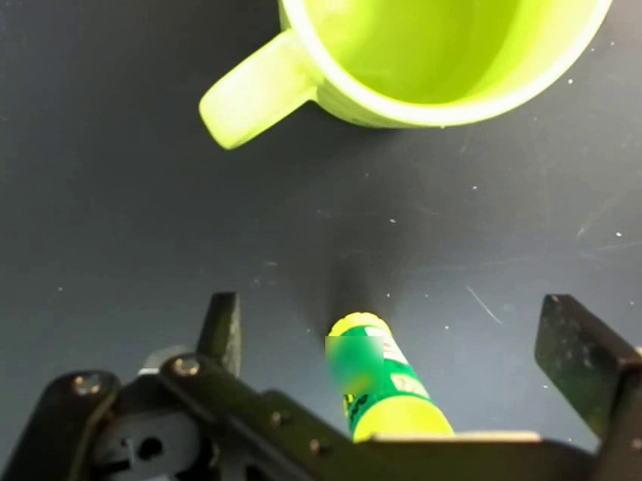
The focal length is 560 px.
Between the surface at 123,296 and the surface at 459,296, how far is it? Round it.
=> 6 inches
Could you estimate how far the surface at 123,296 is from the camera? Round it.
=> 10 inches
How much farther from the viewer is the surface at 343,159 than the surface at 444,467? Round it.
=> 6 inches
